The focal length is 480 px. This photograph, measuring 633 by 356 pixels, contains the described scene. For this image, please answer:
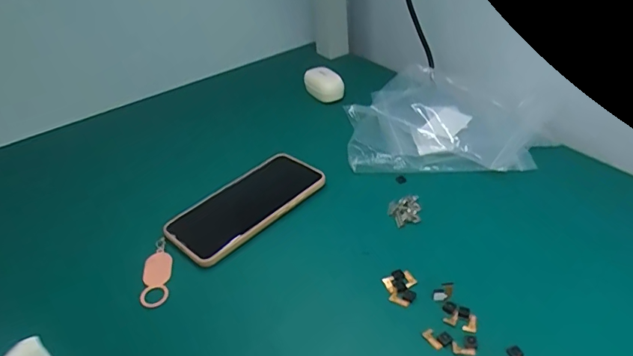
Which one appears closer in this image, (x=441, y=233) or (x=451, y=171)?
(x=441, y=233)

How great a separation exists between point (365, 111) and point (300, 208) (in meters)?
0.184

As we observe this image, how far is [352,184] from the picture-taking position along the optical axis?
51.3 cm

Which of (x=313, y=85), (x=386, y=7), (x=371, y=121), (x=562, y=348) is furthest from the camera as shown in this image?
(x=386, y=7)

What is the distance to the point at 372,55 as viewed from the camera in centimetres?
93.1

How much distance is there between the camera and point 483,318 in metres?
0.367

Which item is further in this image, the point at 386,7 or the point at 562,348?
the point at 386,7

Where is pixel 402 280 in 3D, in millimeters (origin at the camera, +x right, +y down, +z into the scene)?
(73, 86, 401)

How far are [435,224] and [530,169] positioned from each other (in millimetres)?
140

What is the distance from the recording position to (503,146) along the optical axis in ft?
1.643

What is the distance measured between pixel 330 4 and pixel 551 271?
19.97 inches

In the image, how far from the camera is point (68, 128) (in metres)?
0.677

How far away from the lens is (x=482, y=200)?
479 mm

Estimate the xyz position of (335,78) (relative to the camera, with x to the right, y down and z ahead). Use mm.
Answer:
(27, -138, 665)

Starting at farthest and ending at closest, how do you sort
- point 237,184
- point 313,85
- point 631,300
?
point 313,85 > point 237,184 > point 631,300

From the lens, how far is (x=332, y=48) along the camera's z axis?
771 millimetres

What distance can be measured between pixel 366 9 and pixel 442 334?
26.60 inches

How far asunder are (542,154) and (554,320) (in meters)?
0.209

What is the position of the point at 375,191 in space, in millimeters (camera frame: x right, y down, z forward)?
(62, 14, 500)

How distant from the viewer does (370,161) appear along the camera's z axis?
53.2cm

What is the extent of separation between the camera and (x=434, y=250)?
0.428 meters

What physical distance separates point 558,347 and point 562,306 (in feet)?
0.155

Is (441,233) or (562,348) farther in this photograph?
(441,233)
